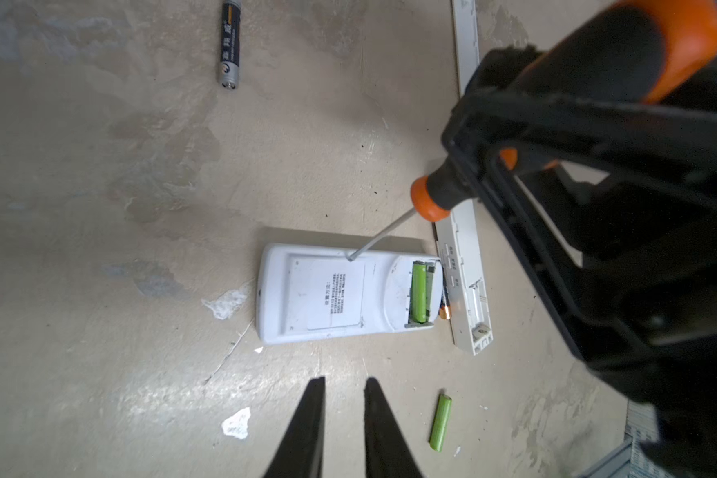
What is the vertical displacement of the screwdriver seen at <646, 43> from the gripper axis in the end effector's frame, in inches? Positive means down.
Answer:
-3.7
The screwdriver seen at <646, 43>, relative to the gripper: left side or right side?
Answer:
right
